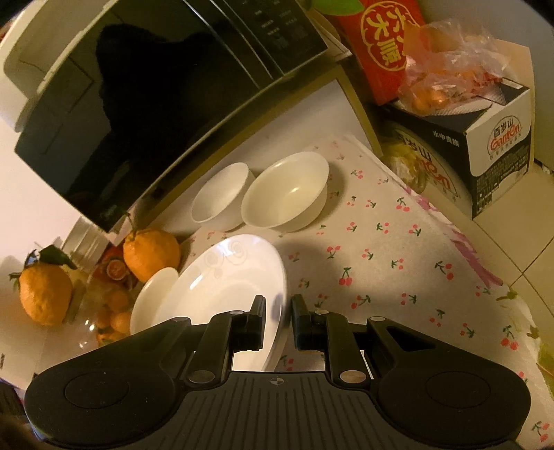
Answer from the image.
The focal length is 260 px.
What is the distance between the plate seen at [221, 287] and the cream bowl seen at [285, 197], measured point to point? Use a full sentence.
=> A string stretched from the plate seen at [221, 287] to the cream bowl seen at [285, 197] would measure 17 centimetres.
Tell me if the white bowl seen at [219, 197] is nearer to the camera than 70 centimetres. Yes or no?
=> yes
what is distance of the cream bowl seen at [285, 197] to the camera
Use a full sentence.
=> Relative to the camera, the cream bowl seen at [285, 197] sits at a depth of 33 centimetres.
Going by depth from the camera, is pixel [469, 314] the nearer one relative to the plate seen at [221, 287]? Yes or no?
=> yes
